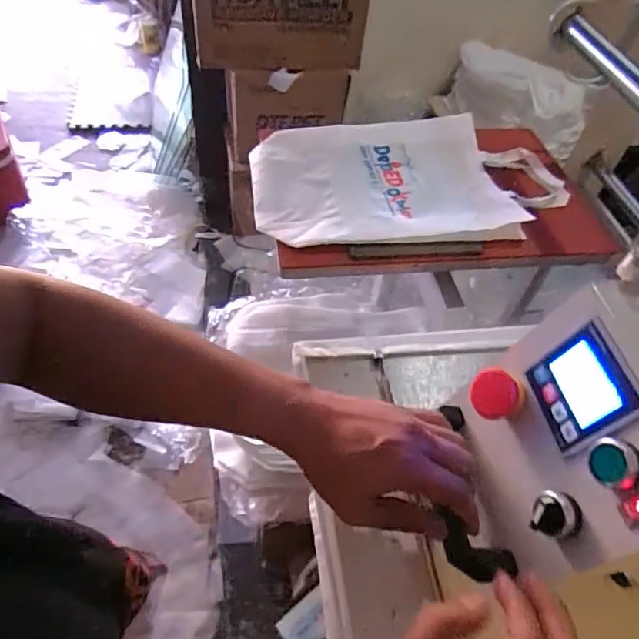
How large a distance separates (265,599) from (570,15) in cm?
141.8

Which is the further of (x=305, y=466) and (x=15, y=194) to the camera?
(x=15, y=194)

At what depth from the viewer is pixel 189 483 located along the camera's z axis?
5.014 ft

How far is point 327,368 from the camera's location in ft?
1.803

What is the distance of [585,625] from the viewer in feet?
1.368

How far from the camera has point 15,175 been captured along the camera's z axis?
6.477 ft

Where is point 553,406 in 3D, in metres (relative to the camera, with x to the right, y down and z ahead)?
(0.165, 0.061, 0.362)

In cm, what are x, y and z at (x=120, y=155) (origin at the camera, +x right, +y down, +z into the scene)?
(-97.5, -80.5, 251.8)

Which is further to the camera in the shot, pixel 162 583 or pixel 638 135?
pixel 162 583

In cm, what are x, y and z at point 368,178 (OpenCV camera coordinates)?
(9.5, -27.3, 99.5)

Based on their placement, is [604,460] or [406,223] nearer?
[604,460]

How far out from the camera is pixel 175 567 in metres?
1.402

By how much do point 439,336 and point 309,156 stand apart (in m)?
0.573

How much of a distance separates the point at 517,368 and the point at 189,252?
1.909 m

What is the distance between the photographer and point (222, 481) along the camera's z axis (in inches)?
40.04

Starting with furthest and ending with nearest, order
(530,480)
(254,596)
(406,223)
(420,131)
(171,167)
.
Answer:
1. (171,167)
2. (254,596)
3. (420,131)
4. (406,223)
5. (530,480)

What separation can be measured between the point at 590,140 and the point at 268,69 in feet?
3.676

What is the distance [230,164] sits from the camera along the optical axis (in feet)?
6.649

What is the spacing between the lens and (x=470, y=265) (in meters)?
0.899

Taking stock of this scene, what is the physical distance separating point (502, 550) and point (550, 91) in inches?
69.87

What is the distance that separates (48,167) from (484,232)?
2.269 m

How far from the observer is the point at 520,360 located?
0.397 meters

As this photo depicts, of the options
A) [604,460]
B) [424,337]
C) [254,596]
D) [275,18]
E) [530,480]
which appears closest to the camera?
[604,460]
